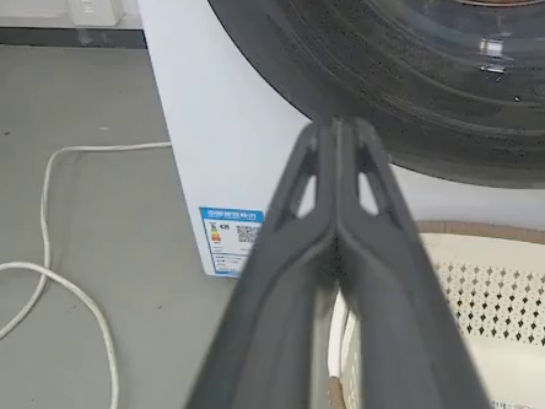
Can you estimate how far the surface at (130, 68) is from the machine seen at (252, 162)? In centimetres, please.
65.1 cm
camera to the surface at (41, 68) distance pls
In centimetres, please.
118.9 cm
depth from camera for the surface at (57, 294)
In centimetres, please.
78.5 cm
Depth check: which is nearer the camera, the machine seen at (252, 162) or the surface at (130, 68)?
The machine seen at (252, 162)
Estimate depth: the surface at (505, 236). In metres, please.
0.565 m
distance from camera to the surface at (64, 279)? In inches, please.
30.9 in
